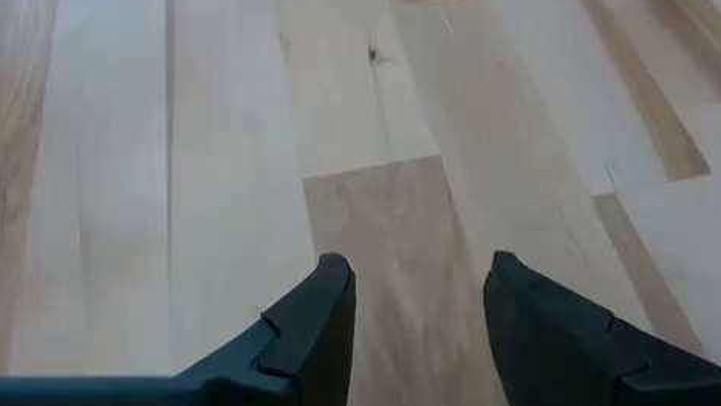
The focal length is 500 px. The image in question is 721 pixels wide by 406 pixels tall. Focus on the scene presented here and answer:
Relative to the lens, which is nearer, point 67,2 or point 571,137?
point 571,137

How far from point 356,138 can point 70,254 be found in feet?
0.319

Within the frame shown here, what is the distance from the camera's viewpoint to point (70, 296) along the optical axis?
14.9 centimetres

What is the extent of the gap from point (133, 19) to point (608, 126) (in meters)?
0.187

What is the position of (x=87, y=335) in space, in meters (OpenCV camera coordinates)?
(-0.077, 0.037, 0.144)

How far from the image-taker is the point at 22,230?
15.9cm

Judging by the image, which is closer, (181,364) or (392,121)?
(181,364)

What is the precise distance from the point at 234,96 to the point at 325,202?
0.183 ft

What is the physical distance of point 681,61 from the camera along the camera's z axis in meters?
0.186

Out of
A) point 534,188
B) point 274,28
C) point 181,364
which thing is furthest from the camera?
point 274,28

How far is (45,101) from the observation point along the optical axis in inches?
7.22

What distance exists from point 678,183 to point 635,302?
4.7 centimetres

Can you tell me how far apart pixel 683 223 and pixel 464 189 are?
0.069 metres

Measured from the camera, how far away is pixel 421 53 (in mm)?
191

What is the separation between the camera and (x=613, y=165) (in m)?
0.165

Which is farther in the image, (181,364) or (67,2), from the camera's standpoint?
(67,2)

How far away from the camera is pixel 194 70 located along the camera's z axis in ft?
0.620

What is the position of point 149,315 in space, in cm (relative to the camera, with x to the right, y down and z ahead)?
(-6.1, 3.2, 14.6)

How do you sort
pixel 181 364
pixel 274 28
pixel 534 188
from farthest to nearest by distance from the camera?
pixel 274 28
pixel 534 188
pixel 181 364

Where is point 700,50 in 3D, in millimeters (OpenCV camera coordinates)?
(132, -59, 188)

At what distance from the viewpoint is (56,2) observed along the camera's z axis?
20.8 cm

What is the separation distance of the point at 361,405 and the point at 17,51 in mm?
185

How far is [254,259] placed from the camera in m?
0.153
